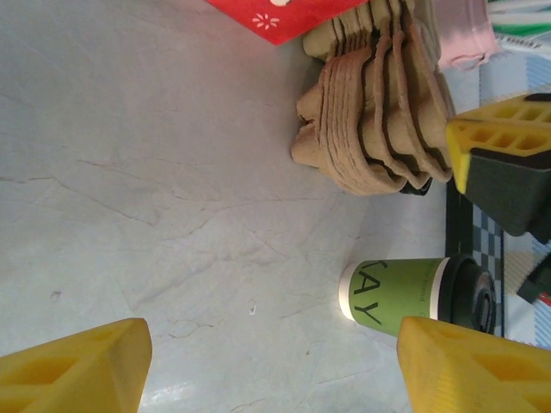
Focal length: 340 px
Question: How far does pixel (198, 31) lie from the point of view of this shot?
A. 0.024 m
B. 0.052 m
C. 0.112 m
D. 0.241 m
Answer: D

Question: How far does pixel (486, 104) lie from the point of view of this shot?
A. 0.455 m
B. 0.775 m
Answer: B

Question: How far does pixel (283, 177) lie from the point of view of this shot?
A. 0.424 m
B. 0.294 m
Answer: B

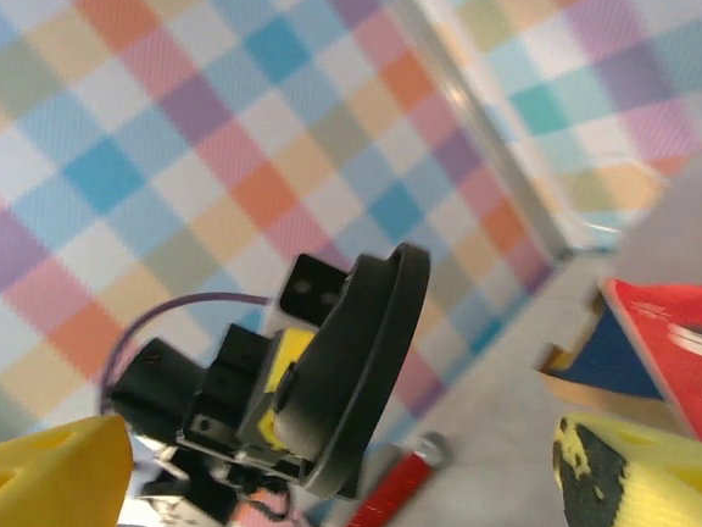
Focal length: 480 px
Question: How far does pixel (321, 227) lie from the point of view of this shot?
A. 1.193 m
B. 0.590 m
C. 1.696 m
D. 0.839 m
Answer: D

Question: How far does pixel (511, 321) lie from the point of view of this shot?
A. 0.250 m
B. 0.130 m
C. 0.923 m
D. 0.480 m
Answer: C

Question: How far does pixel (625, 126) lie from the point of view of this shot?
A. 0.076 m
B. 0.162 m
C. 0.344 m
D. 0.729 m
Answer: D

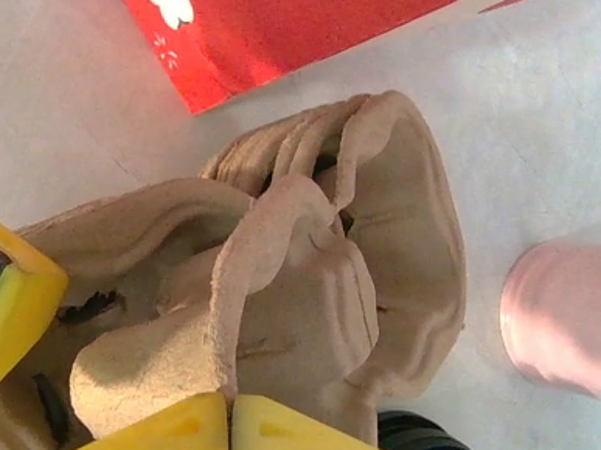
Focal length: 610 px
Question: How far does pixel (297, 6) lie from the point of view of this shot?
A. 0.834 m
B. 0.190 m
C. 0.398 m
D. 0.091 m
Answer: B

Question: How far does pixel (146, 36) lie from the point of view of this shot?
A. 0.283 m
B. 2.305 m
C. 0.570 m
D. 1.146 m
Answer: A

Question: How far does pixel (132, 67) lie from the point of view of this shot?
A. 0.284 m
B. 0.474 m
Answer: A

